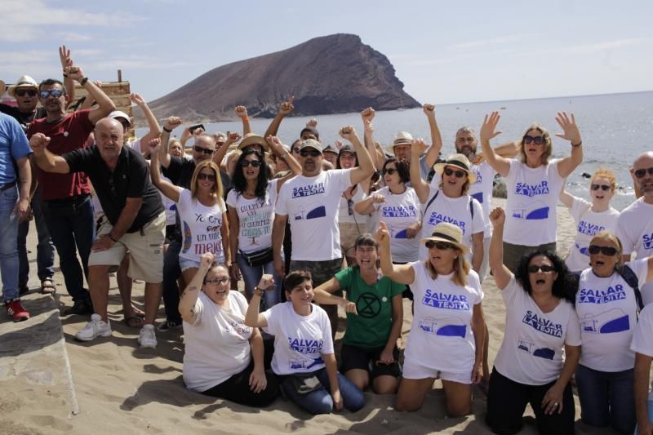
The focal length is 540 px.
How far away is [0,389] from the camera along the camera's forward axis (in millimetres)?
3795

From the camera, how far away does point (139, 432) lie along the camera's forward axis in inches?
147

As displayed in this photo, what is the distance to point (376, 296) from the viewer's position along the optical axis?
521 centimetres

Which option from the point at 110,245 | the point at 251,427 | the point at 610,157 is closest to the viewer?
the point at 251,427

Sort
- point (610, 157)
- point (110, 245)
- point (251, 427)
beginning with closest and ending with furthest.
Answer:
1. point (251, 427)
2. point (110, 245)
3. point (610, 157)

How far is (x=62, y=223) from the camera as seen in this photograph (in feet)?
18.4

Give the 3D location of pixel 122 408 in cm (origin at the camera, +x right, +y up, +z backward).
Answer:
(-155, -146, -409)

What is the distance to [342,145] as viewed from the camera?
24.4 ft

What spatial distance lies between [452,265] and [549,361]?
1.13 metres

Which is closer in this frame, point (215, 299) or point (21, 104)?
point (215, 299)

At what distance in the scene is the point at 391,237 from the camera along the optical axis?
6.03m

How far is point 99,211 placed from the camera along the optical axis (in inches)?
251

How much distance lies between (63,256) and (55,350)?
5.02 feet

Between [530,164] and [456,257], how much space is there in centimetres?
173

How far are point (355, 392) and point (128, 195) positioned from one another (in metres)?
2.85

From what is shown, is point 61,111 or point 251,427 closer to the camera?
point 251,427

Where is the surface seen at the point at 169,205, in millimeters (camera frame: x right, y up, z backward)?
(-2003, 156, -6848)

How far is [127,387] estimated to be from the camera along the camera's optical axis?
4.48 meters

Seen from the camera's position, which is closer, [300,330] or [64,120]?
[300,330]

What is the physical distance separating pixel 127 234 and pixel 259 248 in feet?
4.49

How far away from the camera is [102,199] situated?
5.32 meters

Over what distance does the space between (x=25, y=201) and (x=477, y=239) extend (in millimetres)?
4435

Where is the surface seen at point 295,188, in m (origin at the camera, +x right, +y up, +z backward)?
(-0.32, 0.31, -5.60)
